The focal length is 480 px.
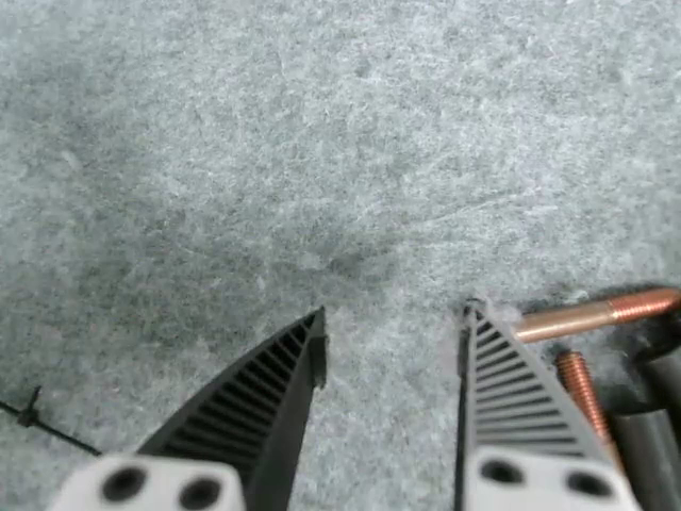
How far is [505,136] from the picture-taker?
0.623ft

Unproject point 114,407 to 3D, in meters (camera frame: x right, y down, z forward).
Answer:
(-0.077, 0.052, 0.164)

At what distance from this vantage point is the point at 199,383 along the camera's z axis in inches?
6.56

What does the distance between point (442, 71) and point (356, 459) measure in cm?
15.2

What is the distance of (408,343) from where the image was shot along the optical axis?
16.9cm

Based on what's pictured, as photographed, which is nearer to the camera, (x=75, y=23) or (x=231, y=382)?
(x=231, y=382)

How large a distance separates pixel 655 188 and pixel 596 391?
0.081 metres

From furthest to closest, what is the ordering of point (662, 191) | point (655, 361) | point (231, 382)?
1. point (662, 191)
2. point (655, 361)
3. point (231, 382)

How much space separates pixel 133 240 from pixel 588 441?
15.8cm

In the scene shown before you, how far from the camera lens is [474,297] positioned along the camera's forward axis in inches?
6.83

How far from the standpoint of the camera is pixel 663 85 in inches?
7.72

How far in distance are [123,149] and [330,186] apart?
82mm

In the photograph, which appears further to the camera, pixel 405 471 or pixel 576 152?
pixel 576 152

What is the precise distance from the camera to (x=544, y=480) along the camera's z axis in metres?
0.069

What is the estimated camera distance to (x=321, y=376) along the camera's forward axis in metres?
0.123

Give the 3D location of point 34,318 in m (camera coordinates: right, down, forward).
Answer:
(-0.109, 0.023, 0.172)

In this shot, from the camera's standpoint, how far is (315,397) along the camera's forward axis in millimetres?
164

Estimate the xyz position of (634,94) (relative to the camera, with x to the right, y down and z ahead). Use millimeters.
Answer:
(120, -65, 195)

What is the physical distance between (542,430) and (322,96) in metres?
0.152

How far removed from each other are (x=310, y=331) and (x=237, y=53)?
134 millimetres

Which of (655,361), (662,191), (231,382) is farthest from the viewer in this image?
(662,191)

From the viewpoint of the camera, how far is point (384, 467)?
6.28 inches

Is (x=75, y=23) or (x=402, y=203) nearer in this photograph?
(x=402, y=203)
